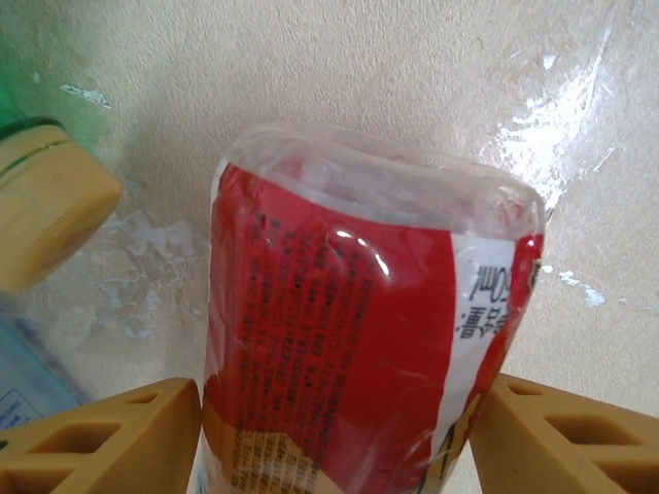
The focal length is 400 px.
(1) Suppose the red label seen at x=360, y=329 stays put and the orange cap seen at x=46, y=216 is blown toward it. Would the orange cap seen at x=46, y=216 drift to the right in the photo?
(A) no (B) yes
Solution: (B) yes
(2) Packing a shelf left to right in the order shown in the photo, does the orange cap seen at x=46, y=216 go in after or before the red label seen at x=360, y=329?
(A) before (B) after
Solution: (A) before
